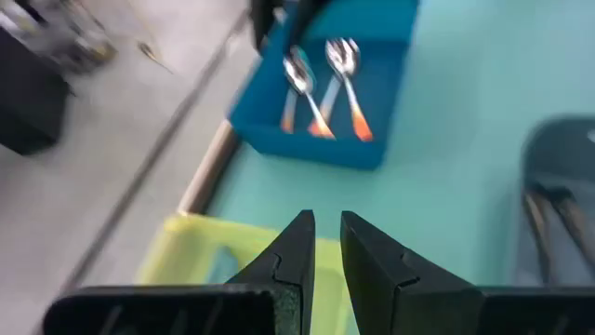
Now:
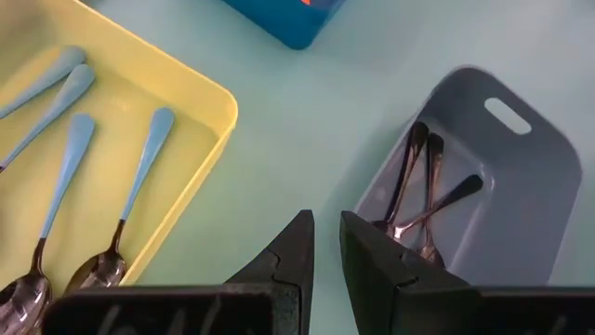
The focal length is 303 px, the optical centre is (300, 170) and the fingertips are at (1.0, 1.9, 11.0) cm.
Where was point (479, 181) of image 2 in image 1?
out of view
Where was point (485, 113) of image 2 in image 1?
[591, 143]
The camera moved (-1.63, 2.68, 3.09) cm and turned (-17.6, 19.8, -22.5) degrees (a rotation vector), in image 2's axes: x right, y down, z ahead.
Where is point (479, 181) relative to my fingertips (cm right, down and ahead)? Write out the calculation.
Match in image 1: out of view, so can't triangulate
Depth ≈ 30.7 cm
Right of the camera ≈ 18.4 cm
Down from the camera ≈ 1.2 cm
Offset = (right, down, depth) − fingertips = (18.4, 1.2, 30.7) − (1.0, 1.9, 11.0) = (17.4, -0.7, 19.7) cm
Is that point where the fingertips would close? no
